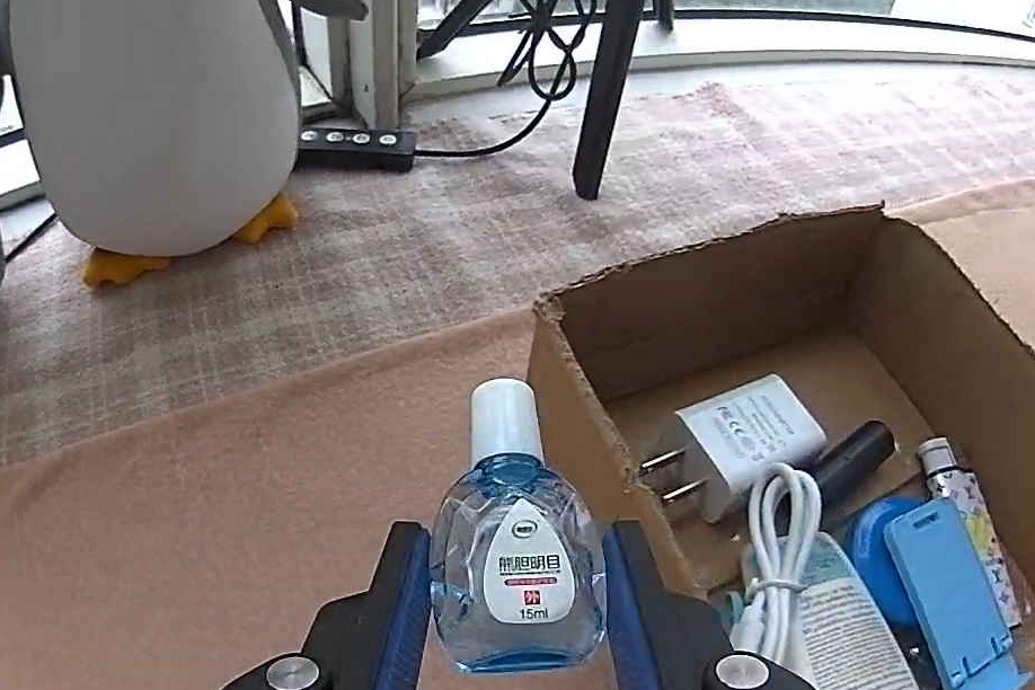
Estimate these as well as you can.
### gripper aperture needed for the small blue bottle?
2.6 cm.

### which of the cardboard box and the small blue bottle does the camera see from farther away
The cardboard box.

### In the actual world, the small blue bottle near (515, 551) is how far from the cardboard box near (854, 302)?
21.5 cm.

